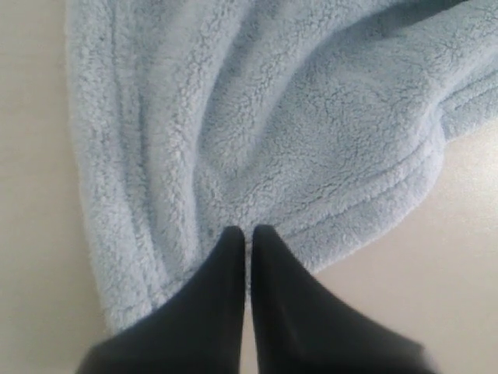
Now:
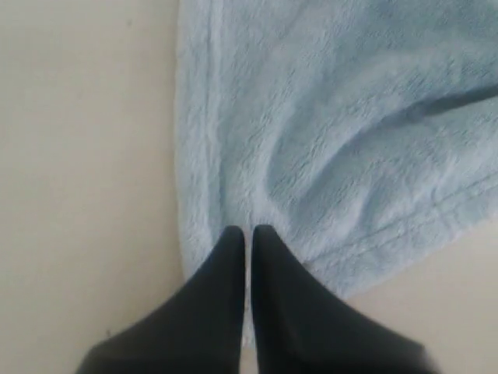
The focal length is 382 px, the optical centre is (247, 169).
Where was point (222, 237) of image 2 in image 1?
on the gripper
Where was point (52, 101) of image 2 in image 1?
out of view
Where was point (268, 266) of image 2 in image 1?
on the gripper
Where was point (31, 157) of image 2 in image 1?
out of view
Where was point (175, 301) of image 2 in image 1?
on the gripper
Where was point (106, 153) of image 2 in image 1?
out of view
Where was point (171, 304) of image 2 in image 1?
on the gripper
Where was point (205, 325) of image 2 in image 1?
on the gripper
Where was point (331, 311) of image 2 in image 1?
on the gripper
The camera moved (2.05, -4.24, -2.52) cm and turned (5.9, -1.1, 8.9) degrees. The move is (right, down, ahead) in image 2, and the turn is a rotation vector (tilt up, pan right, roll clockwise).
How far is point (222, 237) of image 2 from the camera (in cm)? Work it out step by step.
In image 1: it moves with the camera, so can't triangulate
Depth by eye ≈ 10.7 cm
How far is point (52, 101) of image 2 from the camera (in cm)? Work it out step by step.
In image 1: out of view, so can't triangulate
Depth by eye ≈ 15.9 cm
